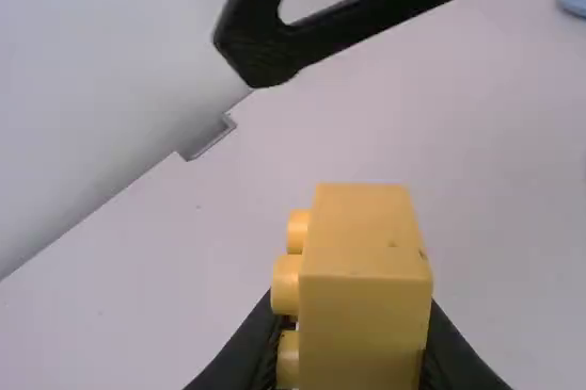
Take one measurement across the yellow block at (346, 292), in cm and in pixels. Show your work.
True size ≈ 2.0 cm
Opposite edges: (299, 292), (431, 292)
Apparent size = 431 - 299 = 132 px
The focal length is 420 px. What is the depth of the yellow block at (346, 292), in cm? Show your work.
Distance = focal length × true size / apparent size = 420 × 2.0 / 132 = 6.4 cm
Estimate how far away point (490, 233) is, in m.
0.316
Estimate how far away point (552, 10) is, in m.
0.470
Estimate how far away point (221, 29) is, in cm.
8.6
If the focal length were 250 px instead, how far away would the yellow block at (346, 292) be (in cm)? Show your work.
Distance = focal length × true size / apparent size = 250 × 2.0 / 132 = 3.8 cm
